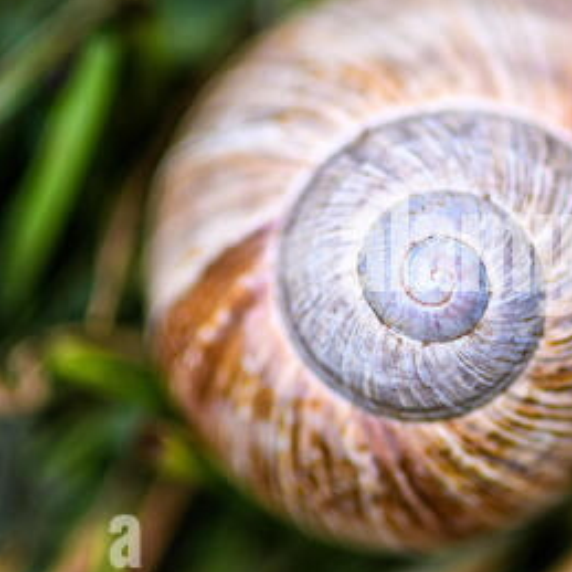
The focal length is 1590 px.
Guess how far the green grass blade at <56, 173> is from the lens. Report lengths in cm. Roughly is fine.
10 centimetres, roughly.
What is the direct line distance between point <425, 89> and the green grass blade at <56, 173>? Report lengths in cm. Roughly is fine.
~3 centimetres
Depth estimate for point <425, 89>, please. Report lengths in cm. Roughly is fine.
It's 9 centimetres away.
